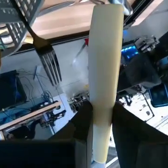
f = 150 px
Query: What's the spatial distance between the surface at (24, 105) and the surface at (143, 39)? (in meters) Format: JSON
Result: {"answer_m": 3.192}
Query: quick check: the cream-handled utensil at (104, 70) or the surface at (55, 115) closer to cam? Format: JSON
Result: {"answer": "cream-handled utensil at (104, 70)"}
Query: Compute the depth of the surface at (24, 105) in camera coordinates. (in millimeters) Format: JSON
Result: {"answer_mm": 2597}
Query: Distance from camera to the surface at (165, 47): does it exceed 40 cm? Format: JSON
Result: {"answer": false}
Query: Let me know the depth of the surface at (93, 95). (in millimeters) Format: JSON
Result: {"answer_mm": 96}
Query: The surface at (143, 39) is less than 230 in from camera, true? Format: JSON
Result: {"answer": true}
